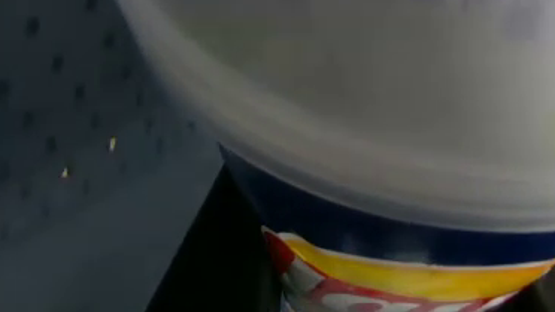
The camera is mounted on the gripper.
What is the distance between the spot at column 109, row 191 and the spot at column 2, row 196, measured point to point? Use cm. Answer in JSON. -> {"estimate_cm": 5.7}
Checking: how far is the spot at column 14, row 208 from my camera right now? Use cm. Answer in JSON. -> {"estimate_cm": 31.3}
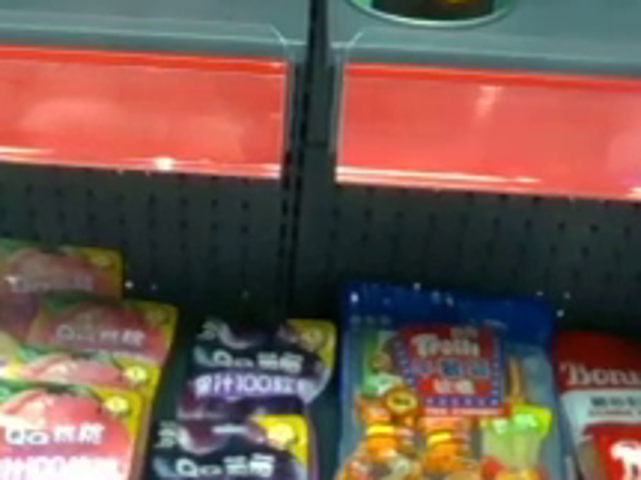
What is the distance between the spot at column 517, row 266 and the spot at column 263, row 415, measured point to point? Use cm. Answer in JSON. -> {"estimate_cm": 23.2}
Checking: how far is the spot at column 466, row 359 from my camera right now? Use cm. Answer in JSON. -> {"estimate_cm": 72.6}
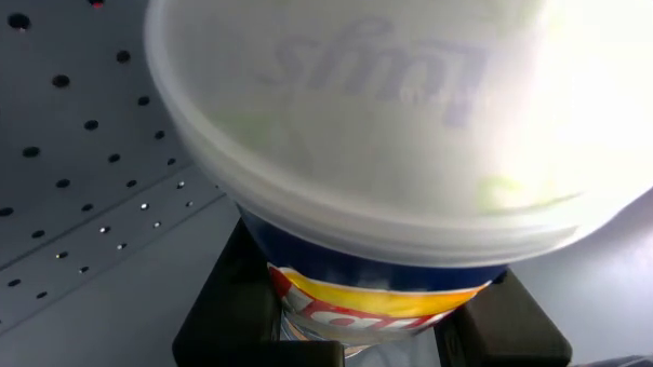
What is the distance between the spot at column 16, row 159 and the spot at column 221, row 233, measured point to point? Use cm. Answer in JSON. -> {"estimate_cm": 12.4}
Checking: how far is the spot at column 16, row 159 from my camera right now? Use cm. Answer in JSON. -> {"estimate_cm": 16.4}
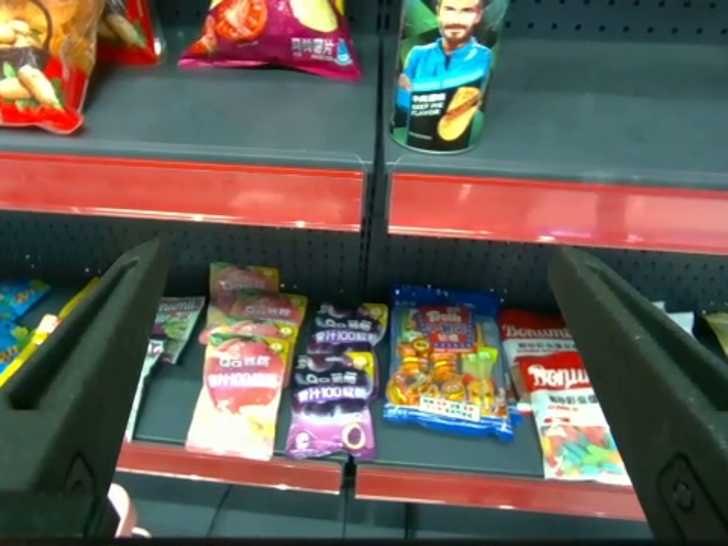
What is the distance between the spot at column 460, row 97 and the spot at column 72, row 69, measured point to point? Use cm. Answer in JSON. -> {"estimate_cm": 29.1}
Checking: how far is the spot at column 291, row 338 from my camera right now? Use cm. Answer in JSON. -> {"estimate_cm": 68.8}
